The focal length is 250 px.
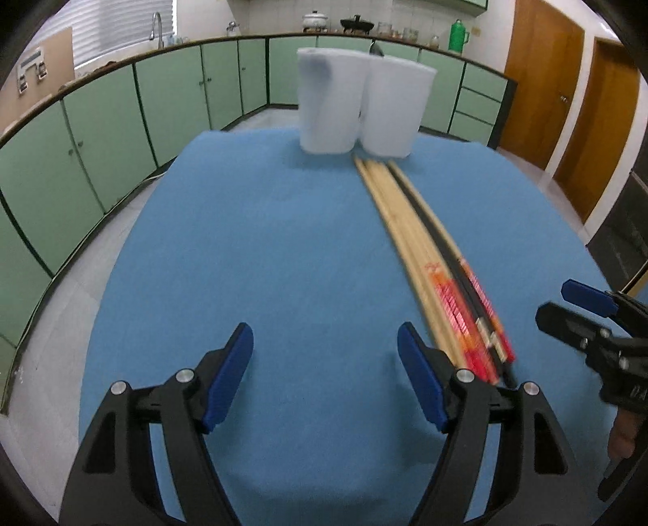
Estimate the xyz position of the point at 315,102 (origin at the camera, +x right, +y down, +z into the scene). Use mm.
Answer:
(-10, -165, 215)

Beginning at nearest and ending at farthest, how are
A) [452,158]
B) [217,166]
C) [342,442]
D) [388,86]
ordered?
[342,442]
[388,86]
[217,166]
[452,158]

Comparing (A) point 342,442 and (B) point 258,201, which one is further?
(B) point 258,201

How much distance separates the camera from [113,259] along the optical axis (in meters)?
0.783

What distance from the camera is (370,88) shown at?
20.7 cm

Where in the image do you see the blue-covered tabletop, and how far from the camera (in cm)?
(263, 243), 17.7 cm

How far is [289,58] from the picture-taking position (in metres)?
1.601

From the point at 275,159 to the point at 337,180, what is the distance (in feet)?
0.269

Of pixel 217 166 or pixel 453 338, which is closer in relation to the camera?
pixel 453 338

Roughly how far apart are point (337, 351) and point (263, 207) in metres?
0.135

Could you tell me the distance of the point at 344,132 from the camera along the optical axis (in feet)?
0.808

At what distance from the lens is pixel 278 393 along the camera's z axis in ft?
0.371

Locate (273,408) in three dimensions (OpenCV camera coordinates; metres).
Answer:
(-0.026, 0.071, 0.108)

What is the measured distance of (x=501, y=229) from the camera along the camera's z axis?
0.209 meters

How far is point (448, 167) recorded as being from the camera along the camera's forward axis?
0.281m

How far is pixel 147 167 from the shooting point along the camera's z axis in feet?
3.484

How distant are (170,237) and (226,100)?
5.974ft

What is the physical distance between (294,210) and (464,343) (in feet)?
0.531
